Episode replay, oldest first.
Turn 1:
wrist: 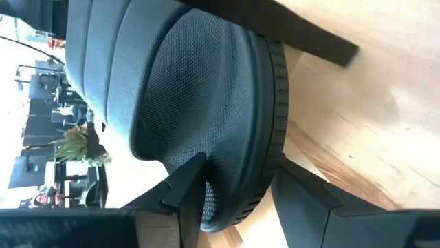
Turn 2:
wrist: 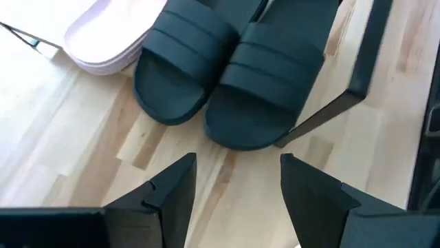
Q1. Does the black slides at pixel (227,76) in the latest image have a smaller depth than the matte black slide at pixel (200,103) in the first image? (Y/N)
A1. N

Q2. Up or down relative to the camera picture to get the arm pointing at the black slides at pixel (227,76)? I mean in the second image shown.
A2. up

